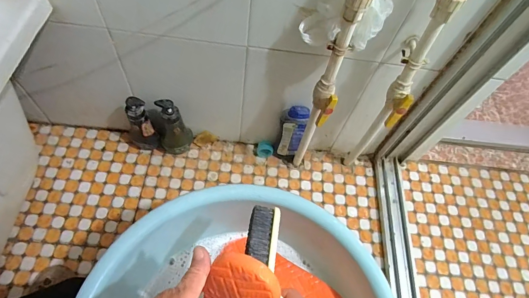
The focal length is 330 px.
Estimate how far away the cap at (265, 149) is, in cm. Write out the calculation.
Edges: (265, 140), (265, 158)
True size ≈ 4.8 cm
Size in pixels = 158 - 140 = 18 px
Depth = focal length · true size / size in pixels = 330 · 4.8 / 18 = 88.0 cm
